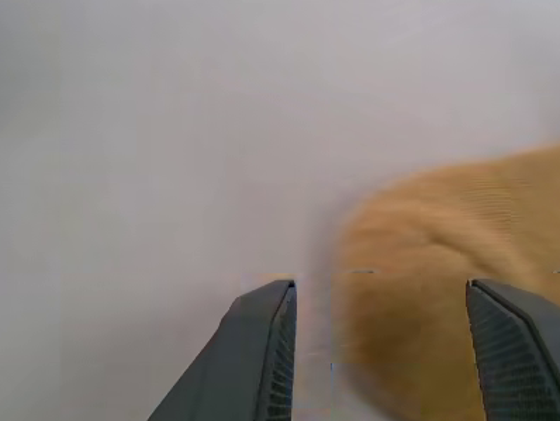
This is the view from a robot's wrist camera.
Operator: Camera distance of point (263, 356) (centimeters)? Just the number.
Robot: 7.3
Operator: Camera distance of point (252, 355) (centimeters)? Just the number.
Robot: 7.4
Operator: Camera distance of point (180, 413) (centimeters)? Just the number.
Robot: 6.7
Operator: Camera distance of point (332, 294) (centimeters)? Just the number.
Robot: 12.2
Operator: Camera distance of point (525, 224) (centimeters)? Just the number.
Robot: 16.6
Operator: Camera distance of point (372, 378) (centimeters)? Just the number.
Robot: 11.2
